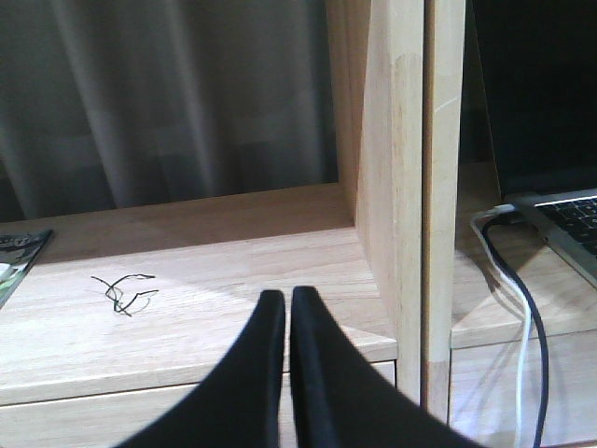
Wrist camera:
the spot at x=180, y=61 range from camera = 23.7 in.
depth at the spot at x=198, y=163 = 26.4 in.
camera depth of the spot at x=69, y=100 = 24.4 in.
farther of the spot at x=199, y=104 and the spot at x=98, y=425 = The spot at x=199, y=104.
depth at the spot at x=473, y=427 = 15.3 in.
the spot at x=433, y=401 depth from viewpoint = 14.6 in.
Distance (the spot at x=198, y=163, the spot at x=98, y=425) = 15.3 in.
